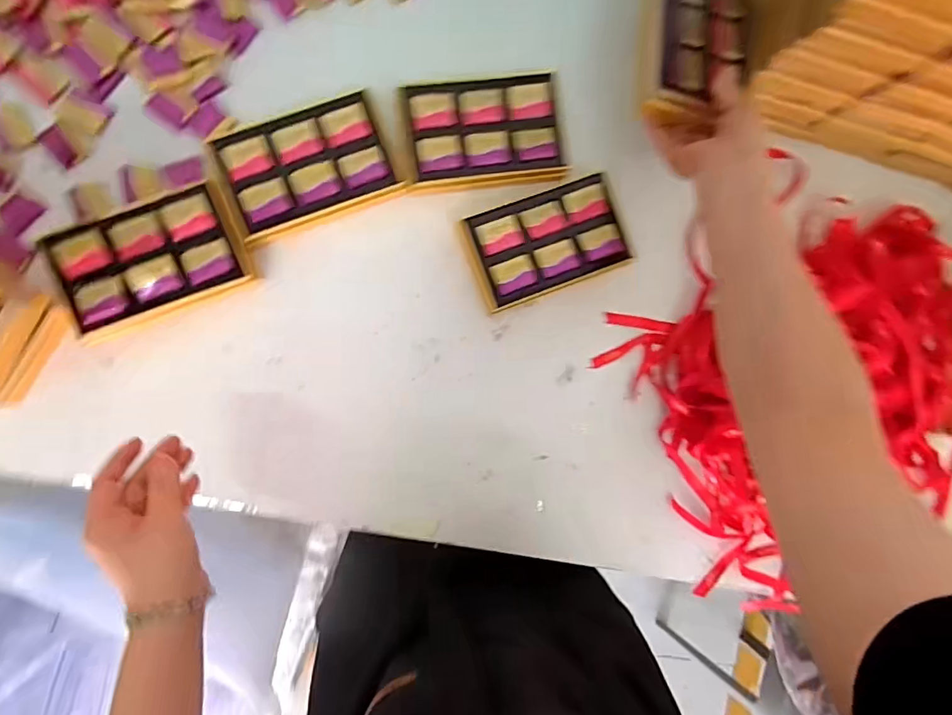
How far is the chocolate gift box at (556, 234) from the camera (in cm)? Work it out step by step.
Opposite edges: (473, 269), (618, 218)
Real size ≈ 16.2 cm
Size in the image = √((618 − 473)² + (269 − 218)²) = 154 px
Focal length ≈ 500 px
Depth = focal length × real size ÷ size in the image = 500 × 16.2 ÷ 154 = 52.6 cm
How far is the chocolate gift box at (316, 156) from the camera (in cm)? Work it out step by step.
Opposite edges: (220, 187), (380, 130)
Real size ≈ 16.4 cm
Size in the image = √((380 − 220)² + (187 − 130)²) = 170 px
Depth = focal length × real size ÷ size in the image = 500 × 16.4 ÷ 170 = 48.2 cm
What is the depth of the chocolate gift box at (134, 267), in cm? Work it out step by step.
Opposite edges: (58, 288), (235, 229)
Real size ≈ 17.9 cm
Size in the image = √((235 − 58)² + (288 − 229)²) = 187 px
Depth = focal length × real size ÷ size in the image = 500 × 17.9 ÷ 187 = 47.9 cm
